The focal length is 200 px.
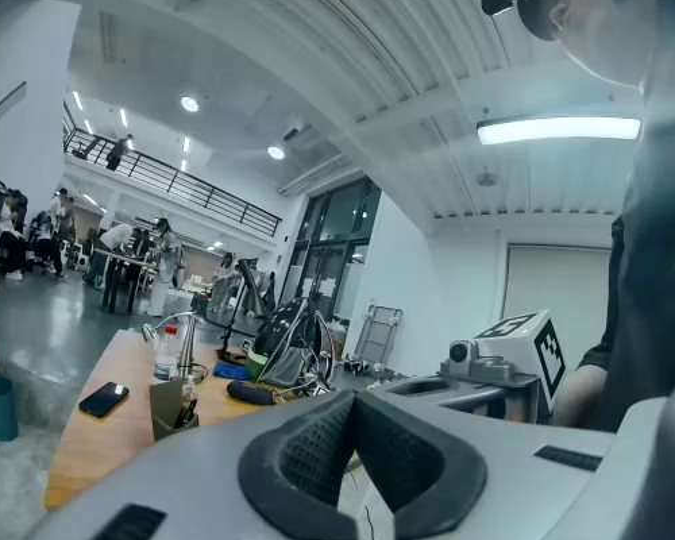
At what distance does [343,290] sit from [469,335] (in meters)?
2.721

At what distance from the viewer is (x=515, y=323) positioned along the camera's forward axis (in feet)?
0.467

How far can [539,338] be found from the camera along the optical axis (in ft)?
0.348

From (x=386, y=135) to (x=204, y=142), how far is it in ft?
18.096

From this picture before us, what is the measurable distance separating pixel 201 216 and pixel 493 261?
656.5 cm

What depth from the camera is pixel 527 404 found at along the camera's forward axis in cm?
9.0

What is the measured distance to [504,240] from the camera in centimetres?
224.6

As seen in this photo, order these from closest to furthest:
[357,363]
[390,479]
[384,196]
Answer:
[390,479]
[357,363]
[384,196]

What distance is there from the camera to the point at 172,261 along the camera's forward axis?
2599 millimetres

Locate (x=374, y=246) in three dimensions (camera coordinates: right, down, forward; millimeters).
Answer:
(679, -444, 3717)

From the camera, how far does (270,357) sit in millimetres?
771

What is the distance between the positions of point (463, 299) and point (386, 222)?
6.513 feet

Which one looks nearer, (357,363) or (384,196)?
(357,363)

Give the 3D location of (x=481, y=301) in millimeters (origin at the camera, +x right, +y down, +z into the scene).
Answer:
(1838, 372, 2228)

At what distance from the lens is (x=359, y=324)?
11.039ft

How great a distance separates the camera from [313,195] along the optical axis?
632.9 centimetres

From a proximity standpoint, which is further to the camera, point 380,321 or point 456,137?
point 380,321

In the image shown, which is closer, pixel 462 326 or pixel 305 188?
pixel 462 326

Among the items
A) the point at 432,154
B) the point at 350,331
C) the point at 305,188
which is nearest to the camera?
the point at 432,154

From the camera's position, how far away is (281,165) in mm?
5619

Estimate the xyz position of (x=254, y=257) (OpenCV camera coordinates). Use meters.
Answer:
(-2.731, -0.454, 6.549)

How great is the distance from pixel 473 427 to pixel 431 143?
2293 millimetres

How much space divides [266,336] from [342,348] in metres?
2.884
